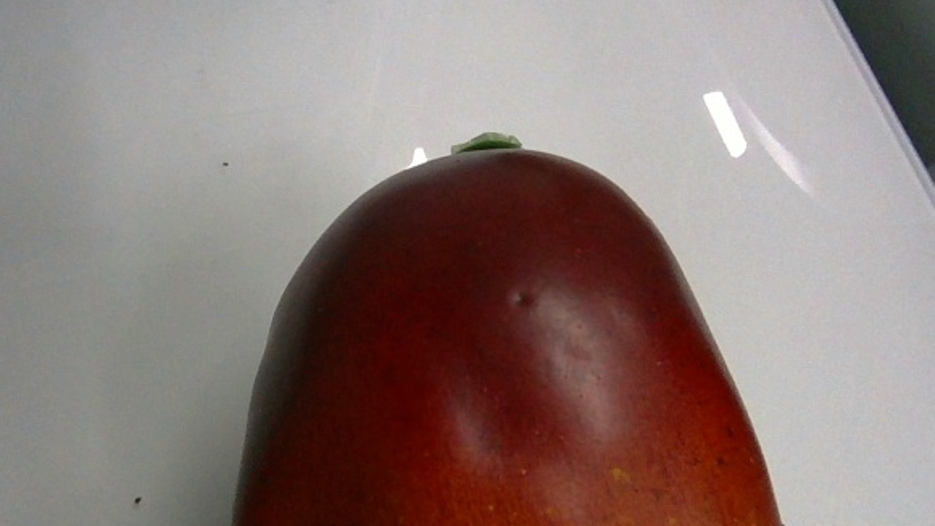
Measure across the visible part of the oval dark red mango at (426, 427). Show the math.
True span ≈ 5.6 cm
Opposite edges: (249, 427), (750, 427)
Span in the image = 750 - 249 = 501 px
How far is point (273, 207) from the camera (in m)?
0.142
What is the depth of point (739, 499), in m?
0.065
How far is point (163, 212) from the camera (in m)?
0.138
